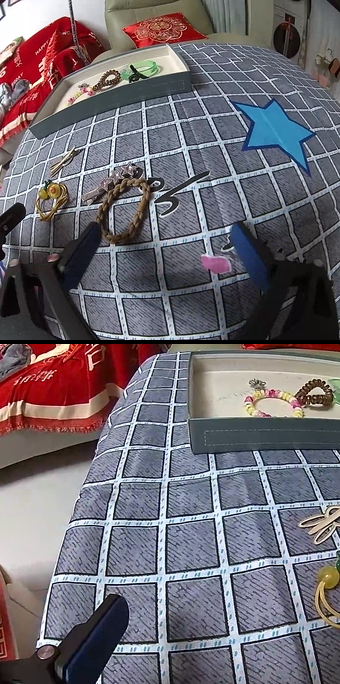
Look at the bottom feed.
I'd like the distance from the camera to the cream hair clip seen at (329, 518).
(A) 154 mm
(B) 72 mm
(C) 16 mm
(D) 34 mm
A
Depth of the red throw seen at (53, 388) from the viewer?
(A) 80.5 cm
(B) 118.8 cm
A
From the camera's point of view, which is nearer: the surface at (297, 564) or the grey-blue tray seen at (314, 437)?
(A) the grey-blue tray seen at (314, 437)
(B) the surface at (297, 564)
B
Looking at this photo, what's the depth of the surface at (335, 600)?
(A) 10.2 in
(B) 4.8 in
B
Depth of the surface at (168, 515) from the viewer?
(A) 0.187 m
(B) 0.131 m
A
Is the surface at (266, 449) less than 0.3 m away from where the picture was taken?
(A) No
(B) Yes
B
